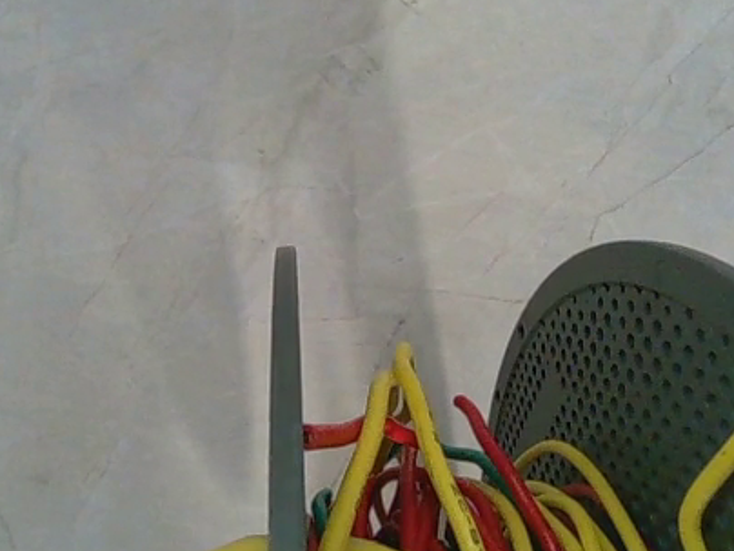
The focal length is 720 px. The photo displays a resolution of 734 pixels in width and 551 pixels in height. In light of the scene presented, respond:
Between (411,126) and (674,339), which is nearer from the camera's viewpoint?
(674,339)

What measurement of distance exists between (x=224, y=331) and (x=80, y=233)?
74mm

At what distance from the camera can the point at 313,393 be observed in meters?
0.264

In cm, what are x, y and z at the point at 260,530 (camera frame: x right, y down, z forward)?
(-3.9, 9.3, 25.5)

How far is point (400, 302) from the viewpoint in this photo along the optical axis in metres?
0.271

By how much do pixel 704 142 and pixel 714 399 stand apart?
0.184m

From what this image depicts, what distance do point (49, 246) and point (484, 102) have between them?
183 mm

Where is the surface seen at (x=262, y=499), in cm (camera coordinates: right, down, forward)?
(-3.9, 8.2, 25.7)

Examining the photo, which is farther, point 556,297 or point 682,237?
point 682,237

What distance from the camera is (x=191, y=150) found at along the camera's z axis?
0.288m

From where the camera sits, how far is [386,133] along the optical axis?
0.937ft

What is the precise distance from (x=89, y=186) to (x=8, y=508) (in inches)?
5.20

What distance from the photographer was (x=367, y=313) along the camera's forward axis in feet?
0.887

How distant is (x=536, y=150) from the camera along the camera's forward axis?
281mm

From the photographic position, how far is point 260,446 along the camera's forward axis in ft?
0.858

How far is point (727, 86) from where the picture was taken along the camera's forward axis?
28.2 cm

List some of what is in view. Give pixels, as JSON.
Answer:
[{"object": "cables", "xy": [549, 510]}]
